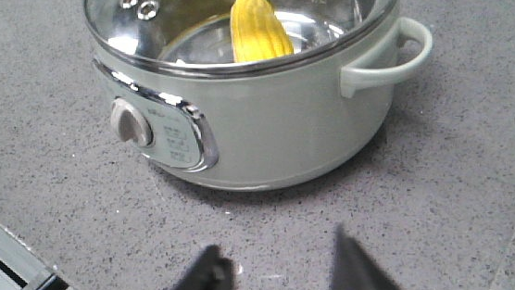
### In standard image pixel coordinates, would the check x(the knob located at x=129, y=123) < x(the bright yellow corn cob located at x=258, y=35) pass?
Yes

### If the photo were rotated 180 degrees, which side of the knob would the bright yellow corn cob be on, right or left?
Left

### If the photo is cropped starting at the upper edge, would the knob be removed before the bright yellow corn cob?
No

